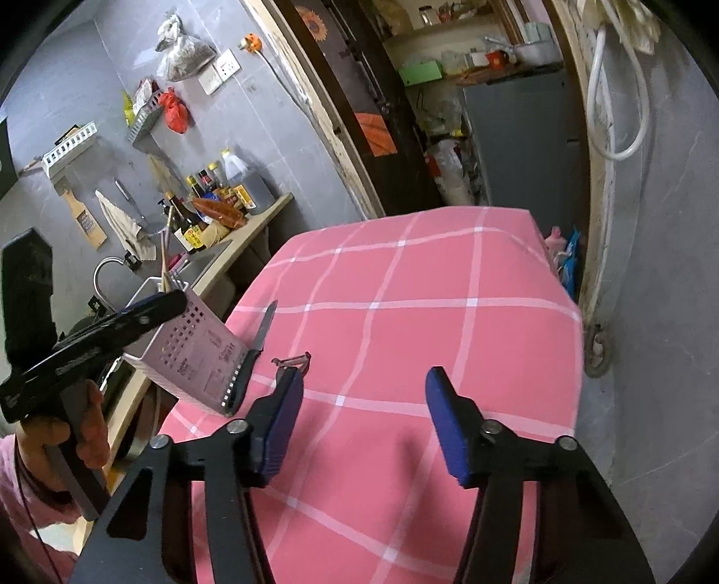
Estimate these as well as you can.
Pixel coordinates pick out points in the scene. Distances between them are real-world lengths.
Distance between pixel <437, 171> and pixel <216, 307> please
136.1 cm.
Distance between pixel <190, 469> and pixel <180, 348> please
25.4 cm.
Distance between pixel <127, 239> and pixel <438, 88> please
191.4 cm.
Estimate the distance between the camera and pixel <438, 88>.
136.2 cm.
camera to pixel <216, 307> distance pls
76.0 cm.
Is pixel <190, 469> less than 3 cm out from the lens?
No.
